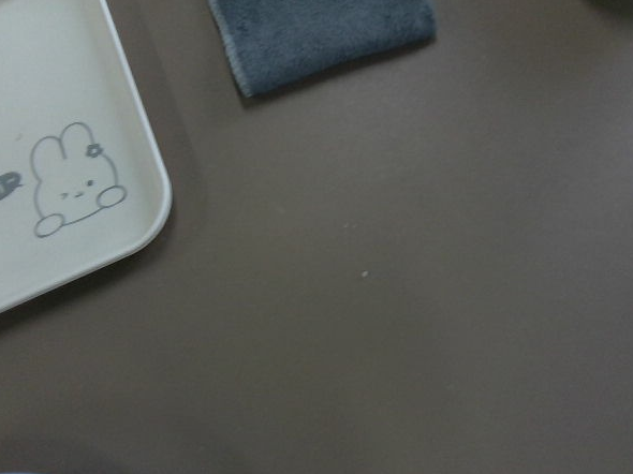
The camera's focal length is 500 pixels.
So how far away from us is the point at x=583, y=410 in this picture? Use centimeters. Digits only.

24.2

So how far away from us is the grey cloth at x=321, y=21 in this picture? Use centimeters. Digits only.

29.5

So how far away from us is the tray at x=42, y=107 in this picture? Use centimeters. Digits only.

31.9

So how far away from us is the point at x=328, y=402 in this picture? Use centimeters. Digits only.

25.9

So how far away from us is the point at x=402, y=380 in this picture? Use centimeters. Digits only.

25.6

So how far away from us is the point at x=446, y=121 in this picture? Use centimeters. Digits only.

28.2

